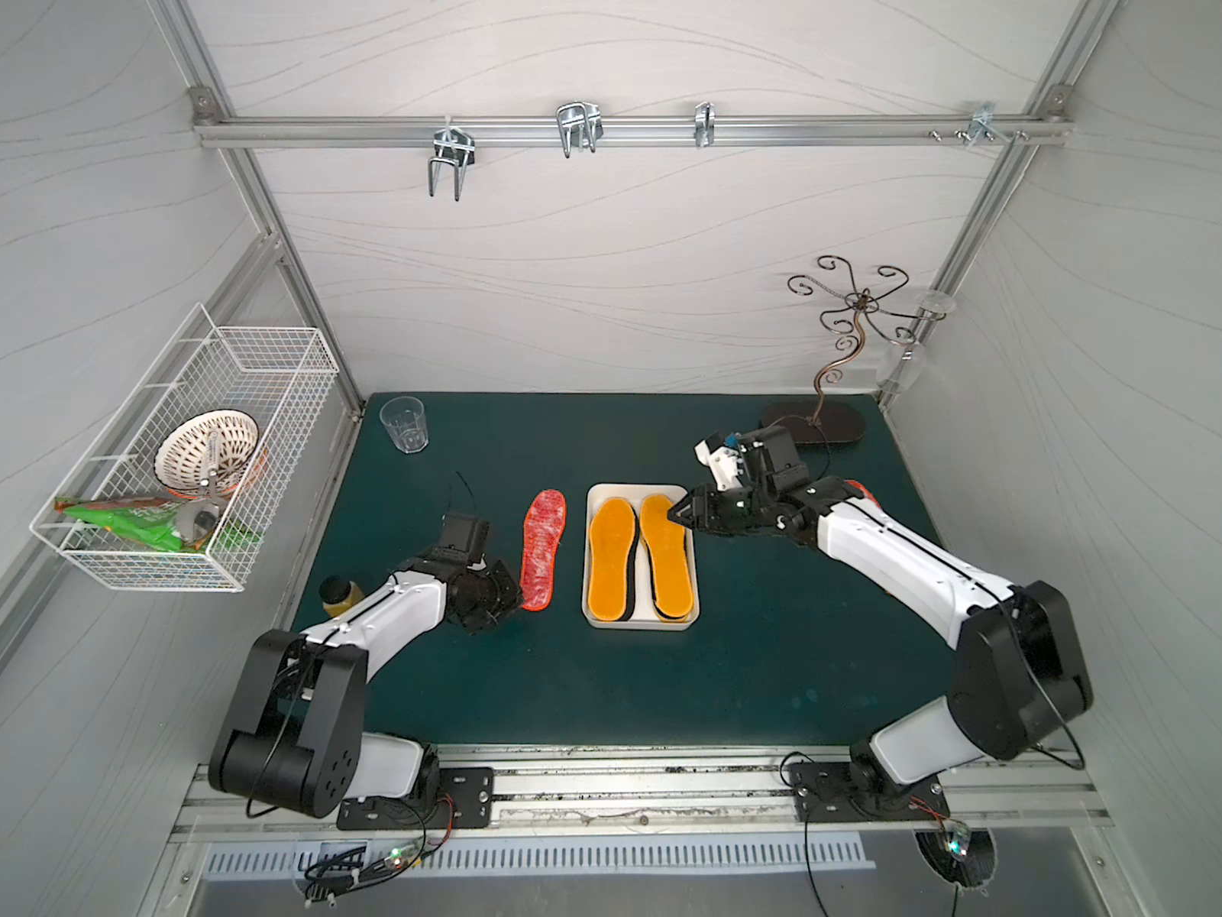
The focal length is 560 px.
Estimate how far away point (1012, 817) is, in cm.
74.8
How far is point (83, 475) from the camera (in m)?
0.61
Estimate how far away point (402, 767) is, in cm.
61.7
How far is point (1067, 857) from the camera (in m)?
0.72
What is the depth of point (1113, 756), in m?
0.73
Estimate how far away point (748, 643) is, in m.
0.90
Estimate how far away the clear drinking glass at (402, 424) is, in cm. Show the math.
Physical size ≈ 12.0 cm
Opposite edges: (400, 395), (405, 454)
Size in the image = √((405 − 400)² + (454 − 395)²) = 59 px
Distance = focal length × physical size ÷ size in the image = 560 × 12.0 ÷ 59 = 113.9 cm
